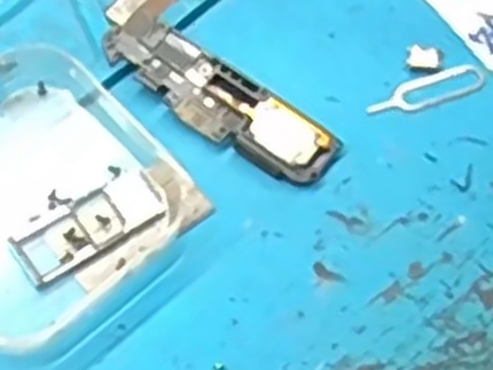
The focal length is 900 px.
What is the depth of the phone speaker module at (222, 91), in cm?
23.5
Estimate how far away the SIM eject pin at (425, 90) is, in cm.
23.6
